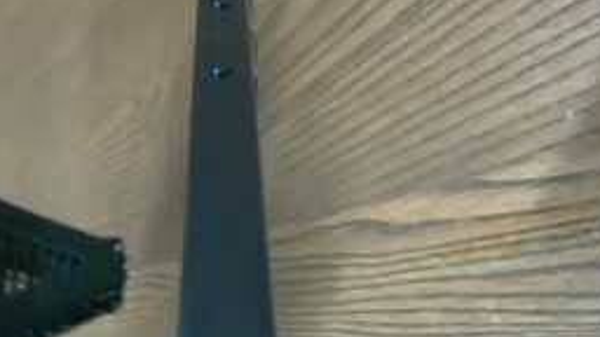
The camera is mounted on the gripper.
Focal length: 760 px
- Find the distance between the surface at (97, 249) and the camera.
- 10.7 inches
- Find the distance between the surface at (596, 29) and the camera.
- 10.4 inches
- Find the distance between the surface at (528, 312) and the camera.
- 11.2 inches
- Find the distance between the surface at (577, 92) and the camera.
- 10.6 inches
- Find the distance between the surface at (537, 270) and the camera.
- 11.1 inches
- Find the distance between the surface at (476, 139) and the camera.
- 12.0 inches
